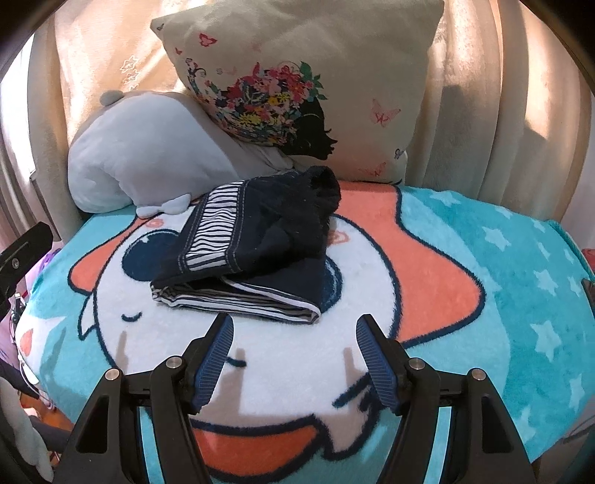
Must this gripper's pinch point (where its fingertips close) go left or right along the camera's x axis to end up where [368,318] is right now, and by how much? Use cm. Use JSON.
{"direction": "right", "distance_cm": 3.6}

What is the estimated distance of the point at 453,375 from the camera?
0.065m

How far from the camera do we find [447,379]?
0.211 feet

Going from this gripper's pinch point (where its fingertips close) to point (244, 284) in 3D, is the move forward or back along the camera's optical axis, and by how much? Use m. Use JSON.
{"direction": "forward", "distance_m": 0.042}

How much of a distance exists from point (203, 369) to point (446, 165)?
42.4 cm

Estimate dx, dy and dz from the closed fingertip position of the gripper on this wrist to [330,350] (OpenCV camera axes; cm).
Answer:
(2.5, 3.1, 2.3)

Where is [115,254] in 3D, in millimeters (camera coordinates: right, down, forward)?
(-240, -2, 239)

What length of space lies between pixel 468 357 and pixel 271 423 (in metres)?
0.158

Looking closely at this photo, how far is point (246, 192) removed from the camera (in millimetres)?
225

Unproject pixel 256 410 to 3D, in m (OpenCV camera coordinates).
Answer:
(-0.025, 0.099, 0.122)

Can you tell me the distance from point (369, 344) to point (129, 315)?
20.9 cm

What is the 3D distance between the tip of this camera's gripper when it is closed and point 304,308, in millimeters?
35

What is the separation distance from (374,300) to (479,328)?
10.9 centimetres

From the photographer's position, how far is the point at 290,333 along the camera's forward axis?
16.5cm

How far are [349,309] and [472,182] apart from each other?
365mm

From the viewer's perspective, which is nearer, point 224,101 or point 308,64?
point 308,64

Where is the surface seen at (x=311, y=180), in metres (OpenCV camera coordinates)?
(0.016, -0.069, 0.200)

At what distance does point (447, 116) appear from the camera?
0.247 meters

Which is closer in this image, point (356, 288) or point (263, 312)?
point (263, 312)

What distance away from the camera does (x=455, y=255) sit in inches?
8.50

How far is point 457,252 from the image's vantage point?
21.9cm

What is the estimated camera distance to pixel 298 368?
14.4 centimetres

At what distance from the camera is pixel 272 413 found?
120mm

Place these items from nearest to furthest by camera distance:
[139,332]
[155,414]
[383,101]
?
[155,414], [139,332], [383,101]

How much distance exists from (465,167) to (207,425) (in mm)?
487

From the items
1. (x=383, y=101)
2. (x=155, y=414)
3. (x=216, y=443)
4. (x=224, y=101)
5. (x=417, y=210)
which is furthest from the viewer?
(x=417, y=210)
